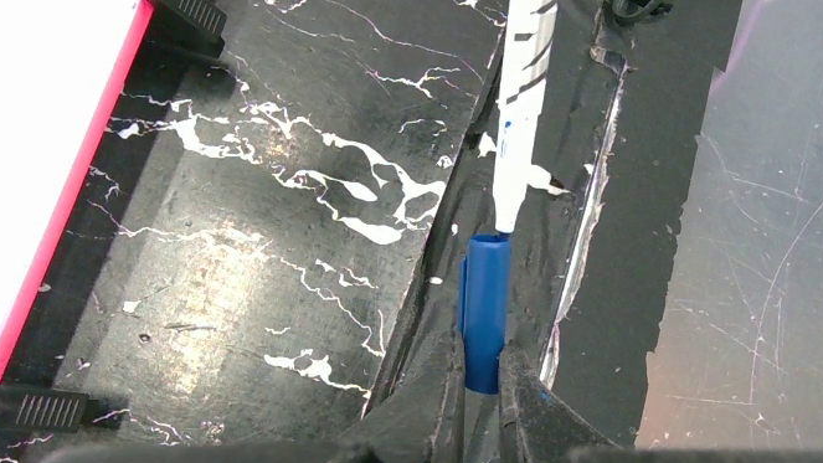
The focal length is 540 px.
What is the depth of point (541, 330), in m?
0.255
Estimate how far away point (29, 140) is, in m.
0.166
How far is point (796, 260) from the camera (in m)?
0.313
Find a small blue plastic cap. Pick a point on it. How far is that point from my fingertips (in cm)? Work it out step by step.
Where the fingertips would meet: at (482, 347), depth ~ 14.9 cm
Small blue plastic cap: at (484, 305), depth ~ 13.6 cm
Ahead = object depth - fingertip depth = 13.6 - 14.9 = -1.3 cm
Right of the fingertips ~ 0.1 cm
Down from the fingertips ~ -1.2 cm
Straight-line distance = sqrt(ahead**2 + right**2 + down**2) = sqrt((-1.3)**2 + 0.1**2 + (-1.2)**2) = 1.8 cm
